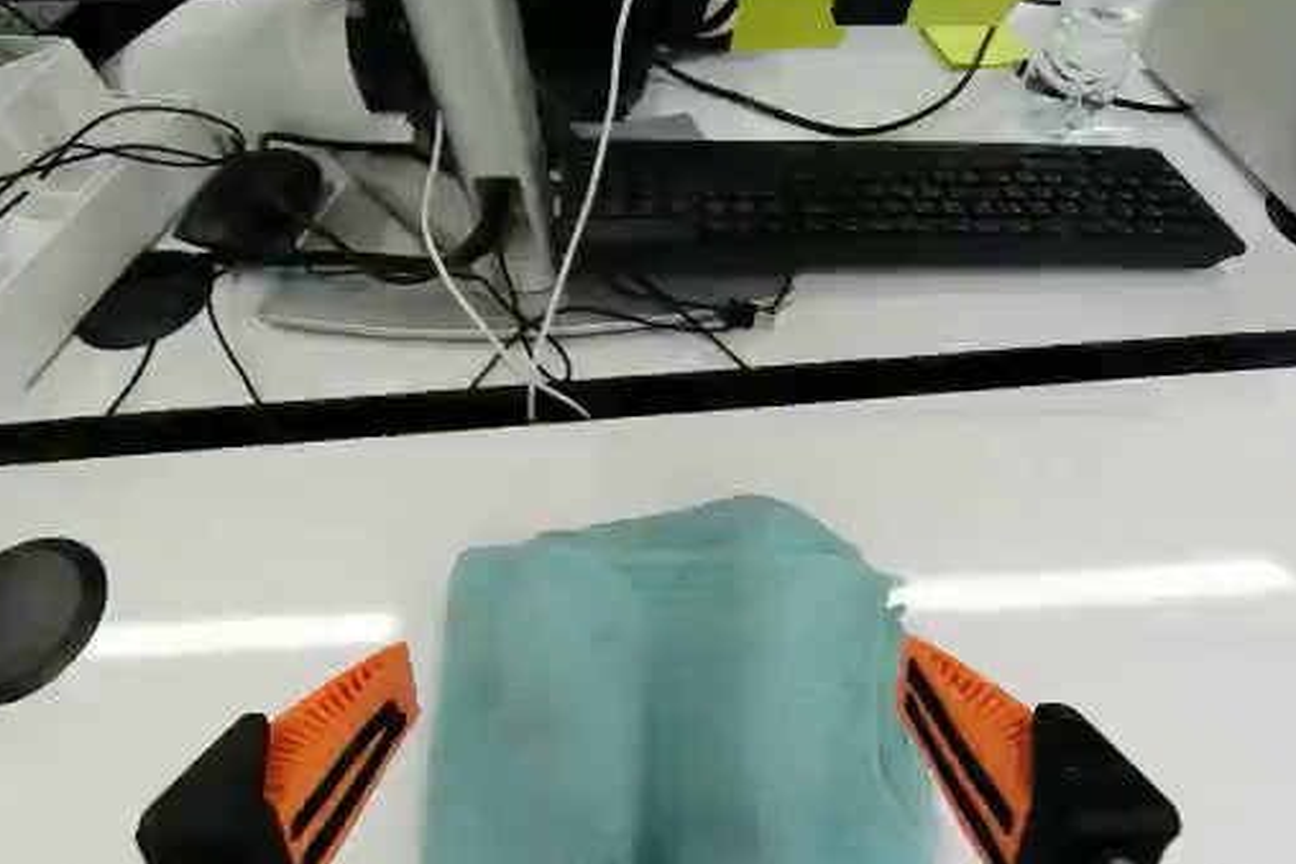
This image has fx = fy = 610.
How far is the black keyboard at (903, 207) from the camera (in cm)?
40.8
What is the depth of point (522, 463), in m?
0.347
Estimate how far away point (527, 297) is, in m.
0.381
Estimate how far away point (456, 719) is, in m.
0.262
